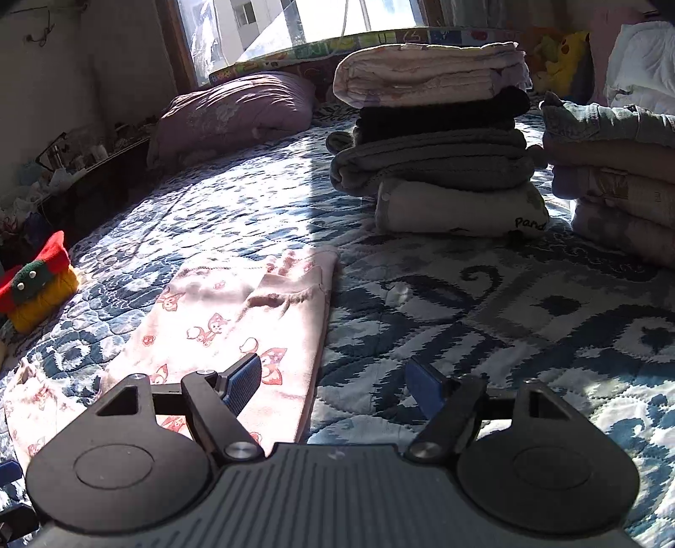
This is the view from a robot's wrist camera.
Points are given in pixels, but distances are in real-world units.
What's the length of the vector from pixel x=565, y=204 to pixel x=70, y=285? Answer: 82.6 cm
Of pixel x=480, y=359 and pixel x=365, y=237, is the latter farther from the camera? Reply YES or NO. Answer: YES
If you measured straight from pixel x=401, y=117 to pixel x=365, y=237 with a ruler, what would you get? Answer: 15.1 cm
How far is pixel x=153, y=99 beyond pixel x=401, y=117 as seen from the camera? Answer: 117.8 cm
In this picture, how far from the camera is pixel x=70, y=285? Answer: 43.2 cm
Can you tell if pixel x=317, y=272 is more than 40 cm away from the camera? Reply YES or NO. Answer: NO
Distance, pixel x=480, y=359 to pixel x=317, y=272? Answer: 17.0 cm
